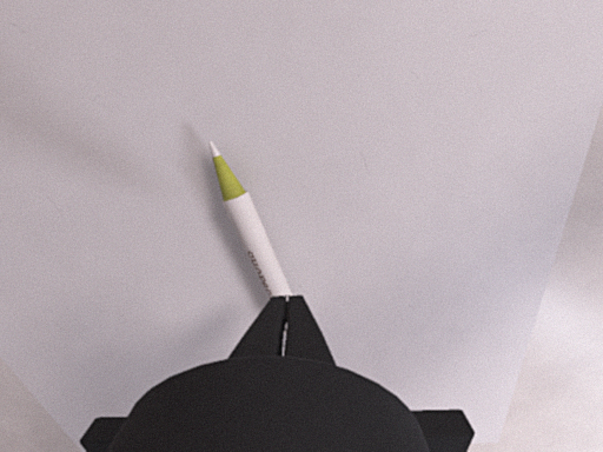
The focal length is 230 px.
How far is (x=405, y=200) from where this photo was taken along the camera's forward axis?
0.138 metres

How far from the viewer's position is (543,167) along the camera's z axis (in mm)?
129

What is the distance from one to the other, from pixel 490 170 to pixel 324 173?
3.67 inches

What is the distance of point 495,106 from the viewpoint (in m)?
0.118

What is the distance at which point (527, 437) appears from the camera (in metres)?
0.222

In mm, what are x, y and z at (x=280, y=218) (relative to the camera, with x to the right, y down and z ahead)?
(-13, -5, 144)

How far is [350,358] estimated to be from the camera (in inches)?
7.38

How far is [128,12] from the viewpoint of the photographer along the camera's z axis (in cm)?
10.7

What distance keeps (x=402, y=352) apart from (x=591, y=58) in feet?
0.668

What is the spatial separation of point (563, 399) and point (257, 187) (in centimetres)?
31.5

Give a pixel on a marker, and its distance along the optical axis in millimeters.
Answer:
(250,228), 130 millimeters

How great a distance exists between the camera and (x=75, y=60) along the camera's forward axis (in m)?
0.115

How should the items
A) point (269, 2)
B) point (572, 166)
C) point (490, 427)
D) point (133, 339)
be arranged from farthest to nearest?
point (490, 427) → point (133, 339) → point (572, 166) → point (269, 2)

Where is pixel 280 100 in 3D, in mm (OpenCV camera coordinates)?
(-11, -65, 119)

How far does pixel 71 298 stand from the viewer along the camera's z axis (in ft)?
0.561

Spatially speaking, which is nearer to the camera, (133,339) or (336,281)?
(336,281)

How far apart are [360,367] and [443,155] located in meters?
0.171
